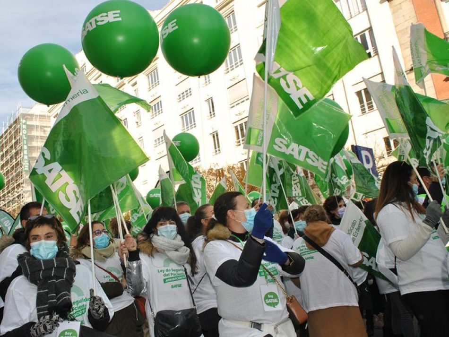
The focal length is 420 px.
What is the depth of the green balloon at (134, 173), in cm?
1027.3
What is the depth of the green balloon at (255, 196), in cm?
952.3
